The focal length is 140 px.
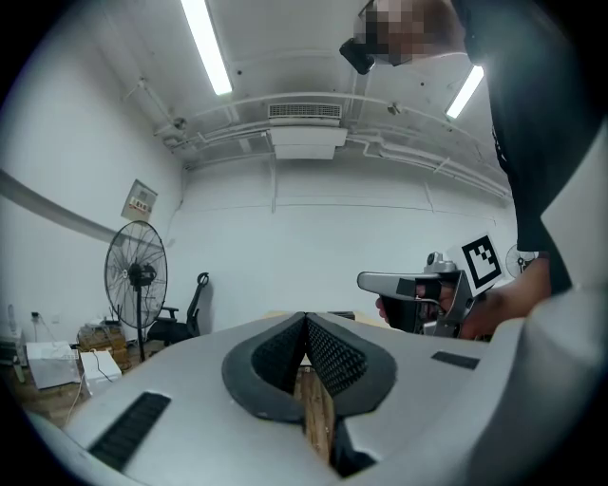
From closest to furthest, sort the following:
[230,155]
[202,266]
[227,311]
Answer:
[227,311], [202,266], [230,155]

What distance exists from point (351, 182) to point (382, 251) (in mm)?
1113

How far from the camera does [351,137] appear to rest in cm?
159.1

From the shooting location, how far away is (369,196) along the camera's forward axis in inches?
77.82

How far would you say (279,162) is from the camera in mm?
2178

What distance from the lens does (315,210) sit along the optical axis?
1921mm

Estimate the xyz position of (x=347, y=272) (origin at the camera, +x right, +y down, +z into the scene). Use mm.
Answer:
(515, 382, 1684)

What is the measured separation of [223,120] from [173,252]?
7.150ft

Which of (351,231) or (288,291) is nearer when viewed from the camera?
(288,291)

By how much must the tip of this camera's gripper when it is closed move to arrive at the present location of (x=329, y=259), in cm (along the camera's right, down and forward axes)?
(29.0, 16.8, 162.4)

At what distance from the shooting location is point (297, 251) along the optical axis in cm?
177.0

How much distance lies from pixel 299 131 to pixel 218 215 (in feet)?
5.309

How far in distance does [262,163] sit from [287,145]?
2.094 feet

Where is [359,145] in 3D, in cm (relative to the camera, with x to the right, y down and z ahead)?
(93.1, -164.1, 208.9)

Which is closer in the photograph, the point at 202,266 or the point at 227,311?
the point at 227,311

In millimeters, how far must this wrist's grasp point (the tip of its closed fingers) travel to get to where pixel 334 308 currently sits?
1673

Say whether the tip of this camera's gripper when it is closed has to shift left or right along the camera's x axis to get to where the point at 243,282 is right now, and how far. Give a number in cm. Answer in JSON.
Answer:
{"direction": "left", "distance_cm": 77.2}

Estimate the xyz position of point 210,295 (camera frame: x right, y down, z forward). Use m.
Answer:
(-1.245, 0.715, 1.627)

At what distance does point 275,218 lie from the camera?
6.225 feet

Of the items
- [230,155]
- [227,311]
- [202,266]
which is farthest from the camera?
[230,155]

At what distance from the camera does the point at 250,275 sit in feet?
5.560

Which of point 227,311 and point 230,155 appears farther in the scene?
point 230,155

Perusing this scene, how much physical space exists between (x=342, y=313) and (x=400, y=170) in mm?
2570

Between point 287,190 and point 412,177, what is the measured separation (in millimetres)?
2216

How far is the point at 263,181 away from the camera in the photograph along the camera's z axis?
2.071m

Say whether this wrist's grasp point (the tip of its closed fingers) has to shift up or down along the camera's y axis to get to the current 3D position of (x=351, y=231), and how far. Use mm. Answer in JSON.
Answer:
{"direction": "up", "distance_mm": 192}

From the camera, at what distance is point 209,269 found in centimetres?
171.9
